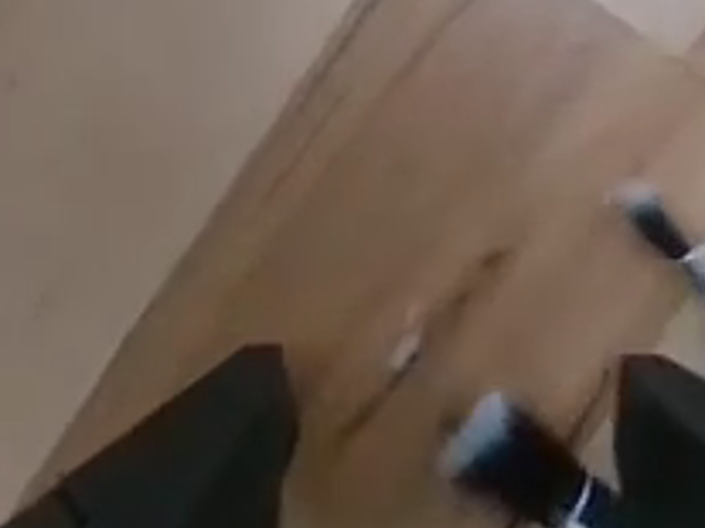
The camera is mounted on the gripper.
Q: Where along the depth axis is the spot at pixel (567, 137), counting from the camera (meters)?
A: 0.10 m from the camera.
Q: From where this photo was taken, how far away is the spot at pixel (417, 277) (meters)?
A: Around 0.10 m.
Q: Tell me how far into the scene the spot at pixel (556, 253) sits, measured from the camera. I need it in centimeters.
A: It's about 10 cm away.
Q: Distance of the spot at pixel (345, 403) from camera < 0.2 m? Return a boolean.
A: True
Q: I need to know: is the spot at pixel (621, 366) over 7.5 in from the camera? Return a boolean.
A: False
